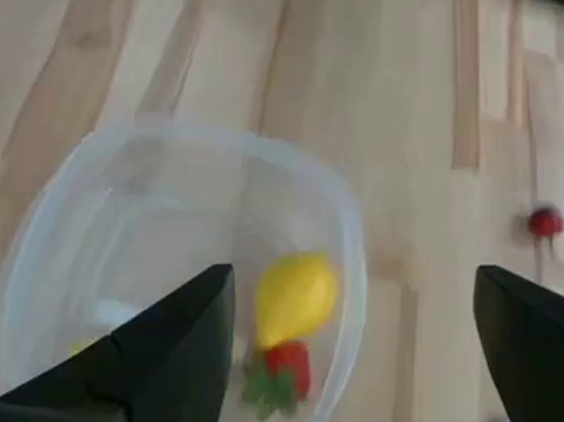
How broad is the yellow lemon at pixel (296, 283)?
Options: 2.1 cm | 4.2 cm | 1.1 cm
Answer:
4.2 cm
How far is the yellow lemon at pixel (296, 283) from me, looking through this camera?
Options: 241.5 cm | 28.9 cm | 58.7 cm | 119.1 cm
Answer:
28.9 cm
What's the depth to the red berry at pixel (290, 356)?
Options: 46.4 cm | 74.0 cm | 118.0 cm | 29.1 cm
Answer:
29.1 cm
